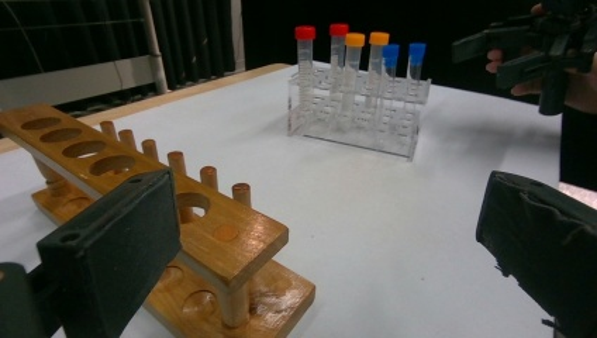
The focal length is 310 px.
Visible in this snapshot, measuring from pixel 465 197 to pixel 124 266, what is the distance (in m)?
0.298

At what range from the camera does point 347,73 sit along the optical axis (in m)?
0.361

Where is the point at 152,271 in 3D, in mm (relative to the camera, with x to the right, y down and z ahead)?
(-36, 26, 76)

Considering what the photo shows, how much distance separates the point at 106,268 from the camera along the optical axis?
0.060 m

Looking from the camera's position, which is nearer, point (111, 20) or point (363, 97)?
point (363, 97)

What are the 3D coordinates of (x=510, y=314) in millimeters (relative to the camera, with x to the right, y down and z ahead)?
(133, 91, 188)

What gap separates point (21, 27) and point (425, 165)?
204.3 cm

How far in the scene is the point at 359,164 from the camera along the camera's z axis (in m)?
0.337

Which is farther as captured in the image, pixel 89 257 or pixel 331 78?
pixel 331 78

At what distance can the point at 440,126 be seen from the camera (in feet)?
1.413

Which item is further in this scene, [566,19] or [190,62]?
[190,62]

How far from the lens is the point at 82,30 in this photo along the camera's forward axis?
171.5 cm

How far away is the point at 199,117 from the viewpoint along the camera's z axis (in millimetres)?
432

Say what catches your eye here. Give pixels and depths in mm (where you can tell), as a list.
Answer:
- wooden tube rack (210, 241): 117 mm
- clear plastic rack (352, 117)

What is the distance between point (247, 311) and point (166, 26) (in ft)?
7.997

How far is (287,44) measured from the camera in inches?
59.39

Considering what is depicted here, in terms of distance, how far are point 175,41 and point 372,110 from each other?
2.281 meters

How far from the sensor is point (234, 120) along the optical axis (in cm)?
42.6
